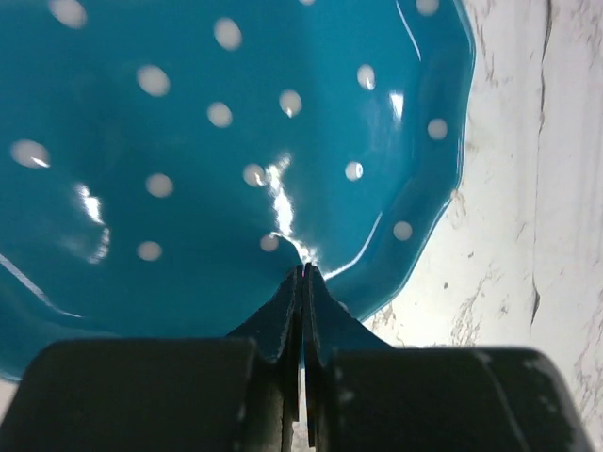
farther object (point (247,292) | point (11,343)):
Point (247,292)
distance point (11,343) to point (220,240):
7.1 centimetres
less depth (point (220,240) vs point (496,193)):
Point (220,240)
